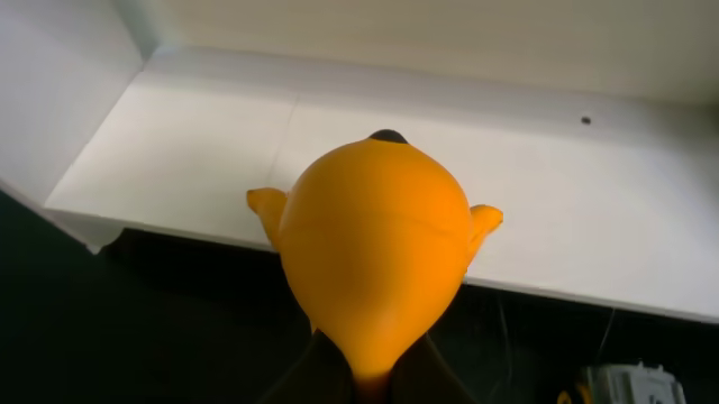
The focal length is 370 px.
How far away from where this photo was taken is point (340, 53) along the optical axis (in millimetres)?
345

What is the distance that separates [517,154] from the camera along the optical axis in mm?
294

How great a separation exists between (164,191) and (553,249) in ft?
0.93

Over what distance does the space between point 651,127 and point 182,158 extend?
39.4cm

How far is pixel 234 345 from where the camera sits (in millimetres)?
305

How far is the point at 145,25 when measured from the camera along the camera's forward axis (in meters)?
0.35

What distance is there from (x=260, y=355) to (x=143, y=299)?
4.78 inches

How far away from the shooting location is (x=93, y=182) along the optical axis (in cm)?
27.8

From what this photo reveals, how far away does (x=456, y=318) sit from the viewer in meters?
0.32

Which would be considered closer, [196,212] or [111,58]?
[196,212]

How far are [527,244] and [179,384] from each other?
0.939ft

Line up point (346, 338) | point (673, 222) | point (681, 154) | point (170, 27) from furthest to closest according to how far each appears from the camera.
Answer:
point (170, 27) → point (681, 154) → point (673, 222) → point (346, 338)

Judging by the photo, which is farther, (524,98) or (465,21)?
(524,98)

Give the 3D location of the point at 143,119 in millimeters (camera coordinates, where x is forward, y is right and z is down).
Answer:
(314, -181, -73)

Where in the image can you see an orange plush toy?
(376, 253)

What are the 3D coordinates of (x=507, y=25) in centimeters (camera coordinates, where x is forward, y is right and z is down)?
(29.4, 12.7, -14.5)

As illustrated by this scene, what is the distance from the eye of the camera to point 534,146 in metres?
0.30

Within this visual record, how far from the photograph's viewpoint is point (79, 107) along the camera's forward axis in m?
0.29
